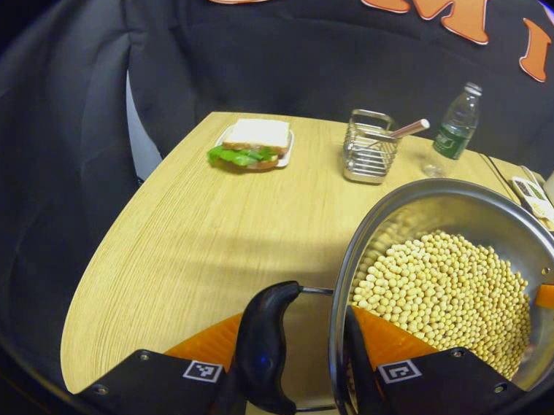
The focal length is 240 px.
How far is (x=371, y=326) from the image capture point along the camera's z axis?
96 millimetres

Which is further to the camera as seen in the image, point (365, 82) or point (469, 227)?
point (365, 82)

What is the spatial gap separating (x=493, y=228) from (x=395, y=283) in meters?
0.132

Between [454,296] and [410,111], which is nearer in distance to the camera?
[454,296]

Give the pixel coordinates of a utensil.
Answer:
(369, 147)

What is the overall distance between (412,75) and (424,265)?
0.440 meters

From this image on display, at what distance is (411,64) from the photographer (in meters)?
0.325

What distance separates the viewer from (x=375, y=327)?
0.095 m

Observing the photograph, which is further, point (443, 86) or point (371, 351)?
point (443, 86)

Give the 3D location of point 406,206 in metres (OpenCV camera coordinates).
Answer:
(0.095, -0.001, 0.151)

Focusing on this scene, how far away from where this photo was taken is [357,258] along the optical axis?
119 mm

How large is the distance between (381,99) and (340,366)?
52.5 centimetres

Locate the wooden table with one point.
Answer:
(195, 227)

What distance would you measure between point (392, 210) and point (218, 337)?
0.138 meters

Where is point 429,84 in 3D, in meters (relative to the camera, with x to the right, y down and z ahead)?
(0.319, -0.297, 0.345)

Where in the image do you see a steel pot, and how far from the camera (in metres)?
(486, 209), 0.151 metres

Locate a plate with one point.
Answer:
(286, 157)

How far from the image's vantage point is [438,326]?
12.2cm

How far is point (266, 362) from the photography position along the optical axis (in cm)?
7.4

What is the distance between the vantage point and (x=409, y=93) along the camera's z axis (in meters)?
0.380

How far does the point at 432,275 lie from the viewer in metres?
0.153
